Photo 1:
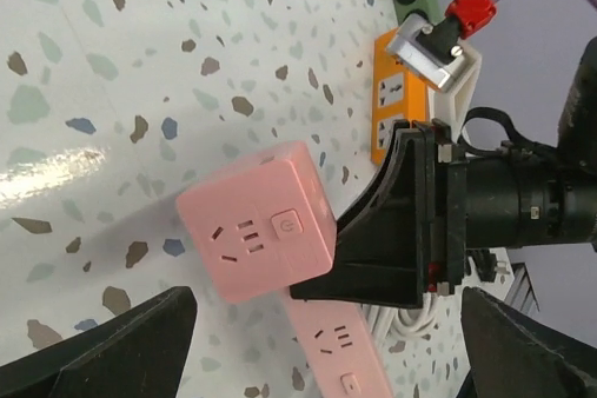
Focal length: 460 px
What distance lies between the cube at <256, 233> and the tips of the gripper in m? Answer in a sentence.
The gap is 0.074 m.

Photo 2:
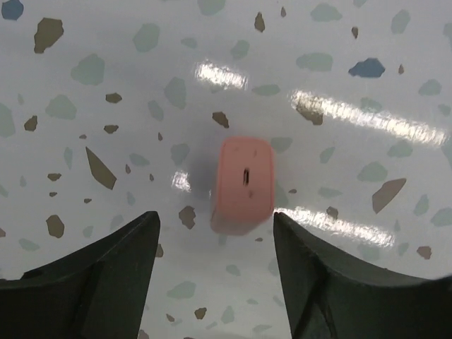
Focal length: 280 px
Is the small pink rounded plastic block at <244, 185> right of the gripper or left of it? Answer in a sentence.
I'd say right.

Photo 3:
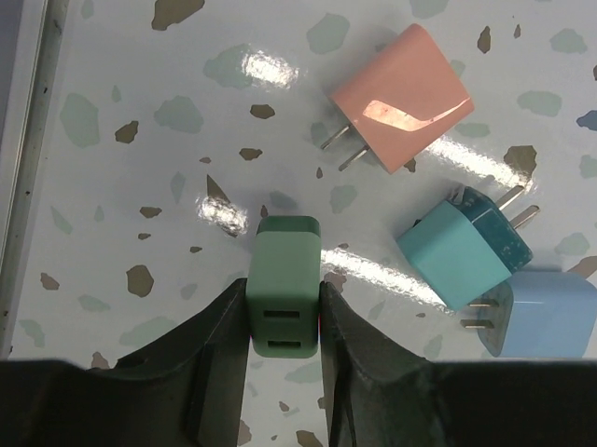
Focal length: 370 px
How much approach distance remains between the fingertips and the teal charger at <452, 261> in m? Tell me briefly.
0.015 m ahead.

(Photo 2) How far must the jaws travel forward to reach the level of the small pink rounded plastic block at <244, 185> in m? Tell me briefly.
About 0.007 m, forward only.

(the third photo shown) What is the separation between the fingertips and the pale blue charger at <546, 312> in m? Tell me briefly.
Something like 0.125 m.

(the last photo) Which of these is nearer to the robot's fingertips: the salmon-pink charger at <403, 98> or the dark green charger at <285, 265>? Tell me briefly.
The dark green charger.

